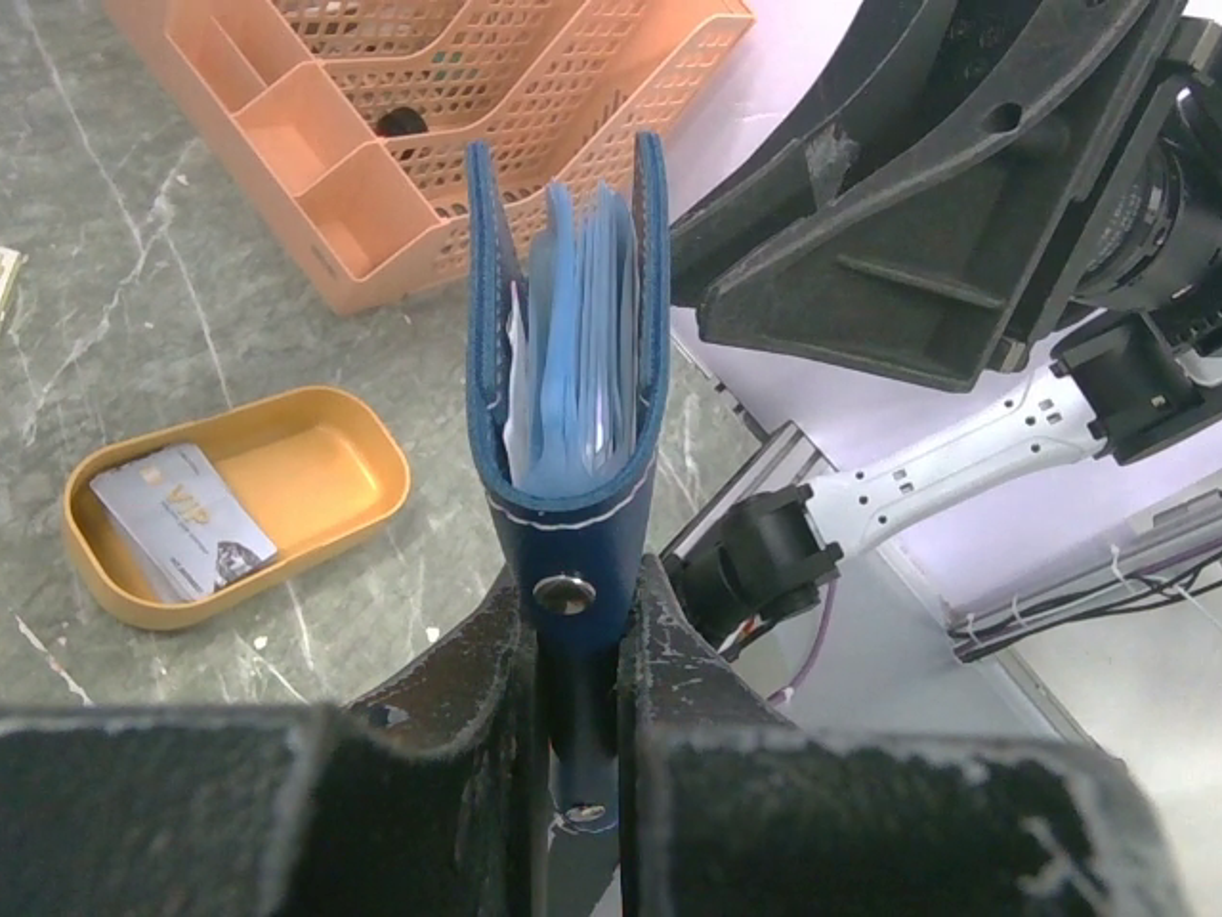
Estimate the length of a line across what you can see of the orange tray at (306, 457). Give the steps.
True span ≈ 19.6 cm
Edge pixels: (78, 572), (379, 422)
Apparent span = √((379 - 78)² + (572 - 422)²) = 336 px
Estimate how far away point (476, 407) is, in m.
0.09
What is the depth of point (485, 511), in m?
0.61
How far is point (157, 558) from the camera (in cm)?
44.0
